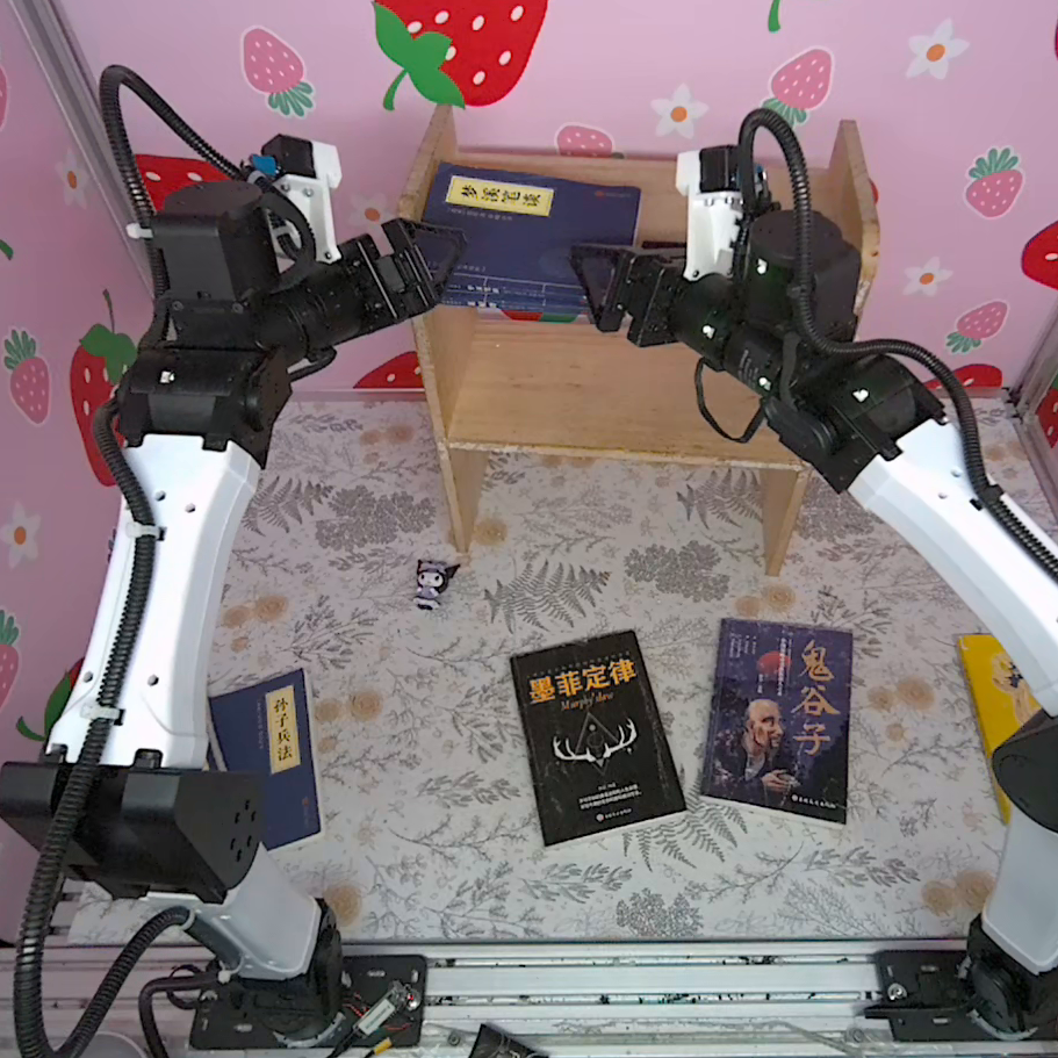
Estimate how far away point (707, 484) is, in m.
1.15
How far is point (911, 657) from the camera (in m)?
0.98
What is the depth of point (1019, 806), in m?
0.54
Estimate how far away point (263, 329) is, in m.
0.56
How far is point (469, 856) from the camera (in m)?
0.84
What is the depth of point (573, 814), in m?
0.85
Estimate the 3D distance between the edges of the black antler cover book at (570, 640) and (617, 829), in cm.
20.8
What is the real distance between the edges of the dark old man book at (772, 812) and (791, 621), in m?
0.21
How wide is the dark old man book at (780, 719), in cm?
15.2
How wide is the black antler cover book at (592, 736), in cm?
15.2
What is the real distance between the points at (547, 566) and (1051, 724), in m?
0.66
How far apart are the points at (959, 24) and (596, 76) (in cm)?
38.7
